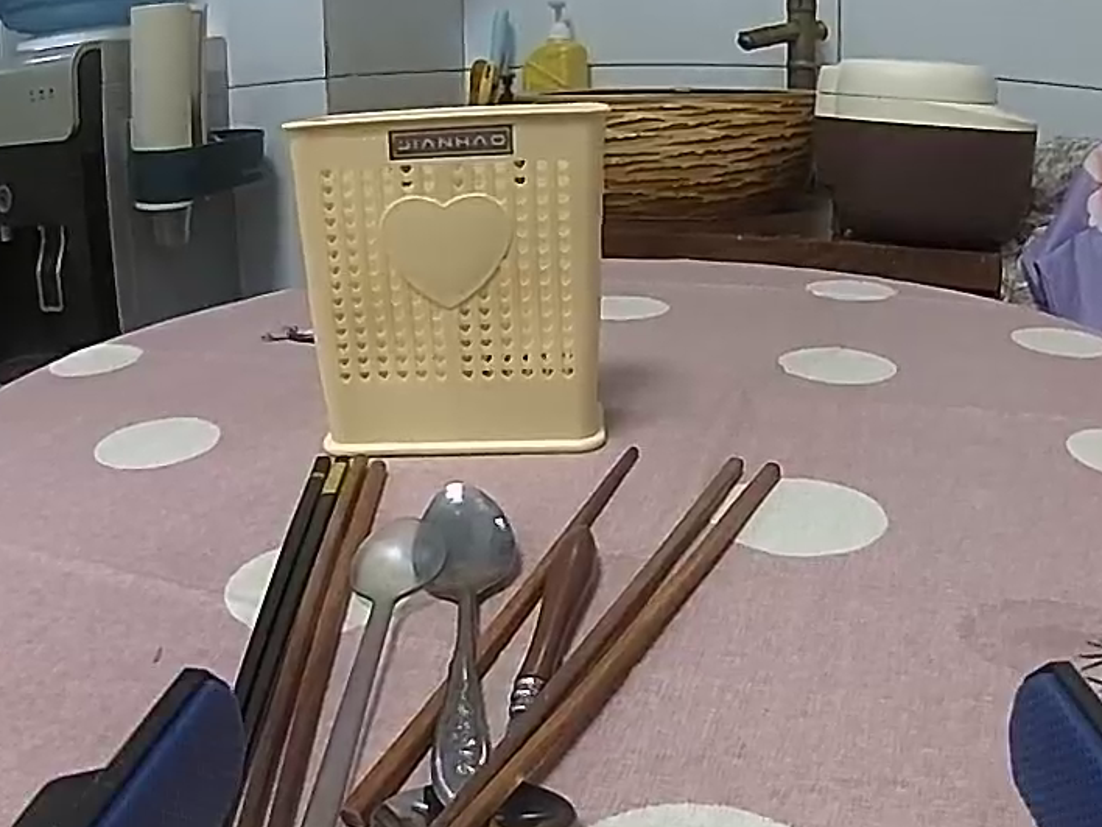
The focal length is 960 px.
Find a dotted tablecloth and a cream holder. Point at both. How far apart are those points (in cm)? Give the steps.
Dotted tablecloth: pixel (934, 642), depth ≈ 29.1 cm
Cream holder: pixel (447, 276), depth ≈ 41.6 cm
Difference across the image ≈ 22.2 cm
Depth difference = 41.6 - 29.1 = 12.5 cm
Total distance = √(difference across the image² + depth difference²) = √(22.2² + 12.5²) = 25.5 cm
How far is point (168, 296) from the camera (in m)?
1.108
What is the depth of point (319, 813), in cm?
22.0
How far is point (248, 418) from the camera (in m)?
0.492
